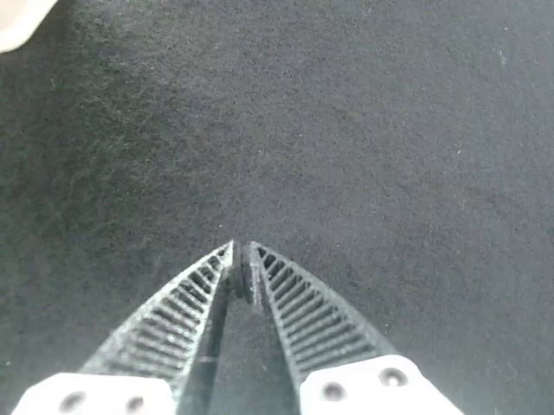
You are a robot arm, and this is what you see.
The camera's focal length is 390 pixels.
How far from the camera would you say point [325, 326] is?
4 inches
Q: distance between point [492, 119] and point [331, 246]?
5 inches
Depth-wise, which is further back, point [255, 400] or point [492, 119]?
point [492, 119]
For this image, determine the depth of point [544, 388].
8 inches
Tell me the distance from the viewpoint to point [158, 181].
7 inches
